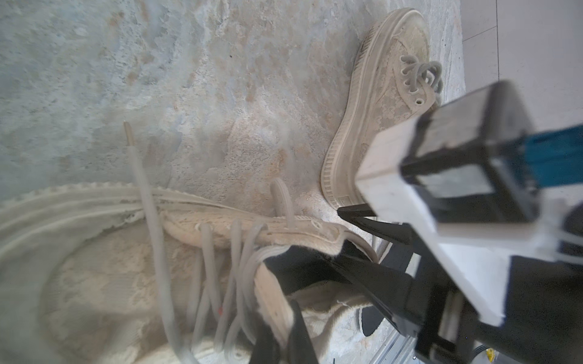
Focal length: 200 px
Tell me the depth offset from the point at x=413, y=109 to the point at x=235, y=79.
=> -3.2 centimeters
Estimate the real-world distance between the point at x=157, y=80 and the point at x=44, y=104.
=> 6.1 centimeters
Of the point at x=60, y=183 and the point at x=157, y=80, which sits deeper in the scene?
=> The point at x=157, y=80
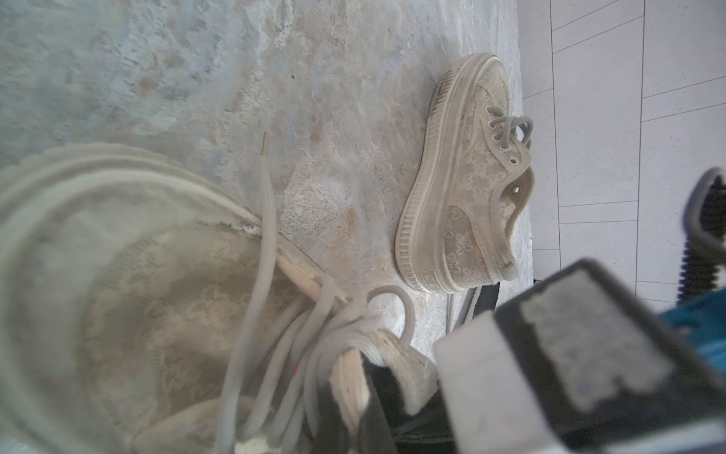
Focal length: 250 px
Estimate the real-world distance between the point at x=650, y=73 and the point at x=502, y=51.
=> 27.8 centimeters
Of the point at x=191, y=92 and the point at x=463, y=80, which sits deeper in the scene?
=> The point at x=463, y=80
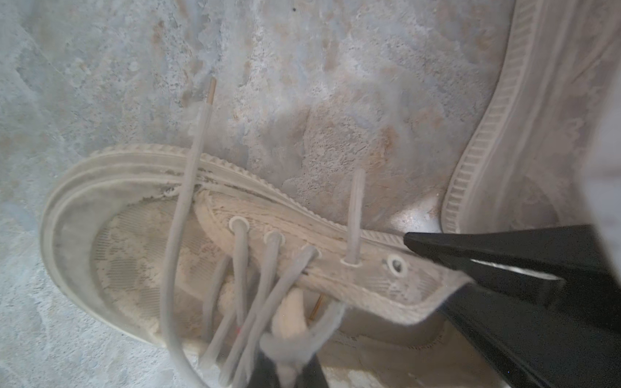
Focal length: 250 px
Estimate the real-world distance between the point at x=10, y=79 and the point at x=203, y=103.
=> 10.0 centimeters
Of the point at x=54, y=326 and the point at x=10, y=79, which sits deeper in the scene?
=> The point at x=54, y=326
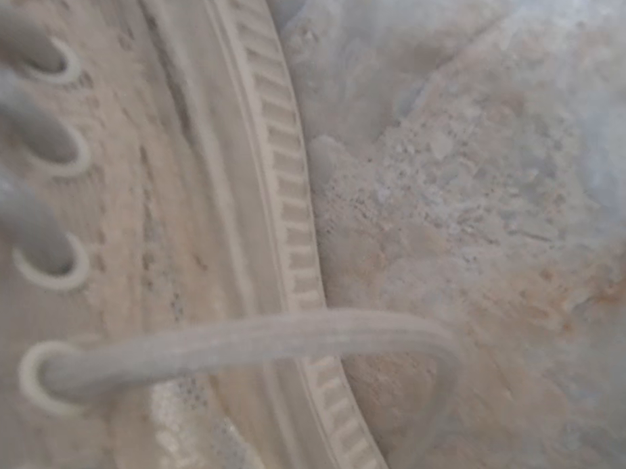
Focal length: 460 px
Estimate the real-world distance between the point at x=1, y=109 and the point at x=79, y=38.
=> 2.6 centimeters
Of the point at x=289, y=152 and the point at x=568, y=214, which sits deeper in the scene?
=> The point at x=289, y=152
